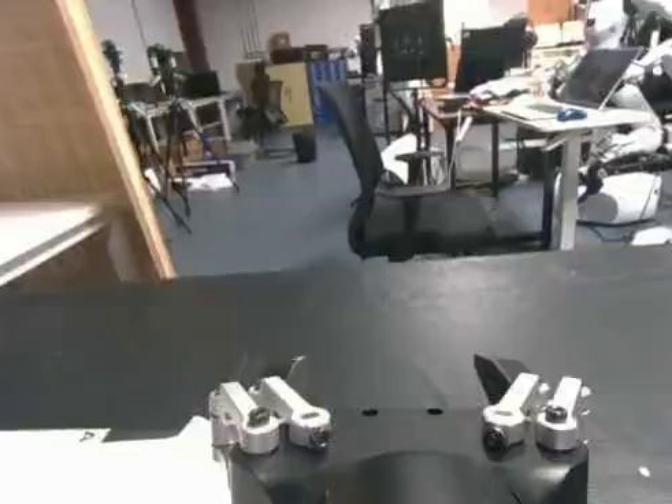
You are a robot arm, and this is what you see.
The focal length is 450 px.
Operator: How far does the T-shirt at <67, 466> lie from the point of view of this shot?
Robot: 351mm.
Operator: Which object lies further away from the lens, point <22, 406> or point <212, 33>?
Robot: Point <212, 33>.
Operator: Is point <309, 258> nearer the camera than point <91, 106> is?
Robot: No.
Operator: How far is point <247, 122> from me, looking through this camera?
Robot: 6863mm.
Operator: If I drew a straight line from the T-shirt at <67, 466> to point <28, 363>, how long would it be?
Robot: 202mm.
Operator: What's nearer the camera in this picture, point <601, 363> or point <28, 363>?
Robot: Point <601, 363>.
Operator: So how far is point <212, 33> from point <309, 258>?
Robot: 5248mm.
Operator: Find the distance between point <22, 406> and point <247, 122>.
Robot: 6839mm.
